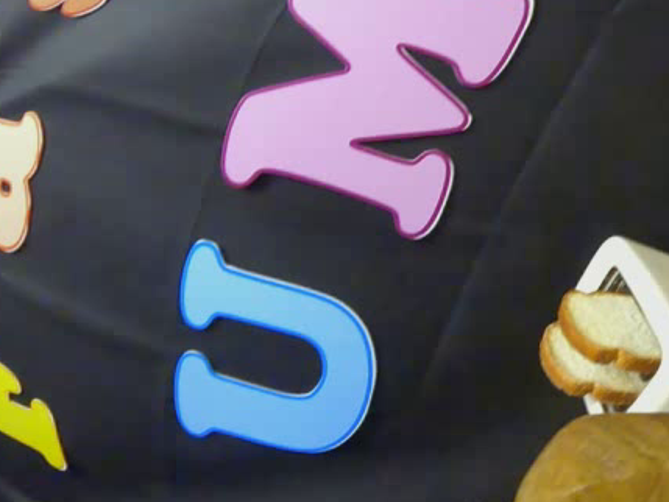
Where along the depth axis is the spot at (x=367, y=354), counting from the camera (centimetres)? Reply in plain English.
Somewhere near 66.9 cm.
Depth of the spot at (x=530, y=194) from the viewer (centimetres)? Reply in plain English.
It's about 57.8 cm away.
Please report the distance between the lens and the spot at (x=540, y=264). (in centimetres) Reply in plain English.
Looks like 59.3 cm.
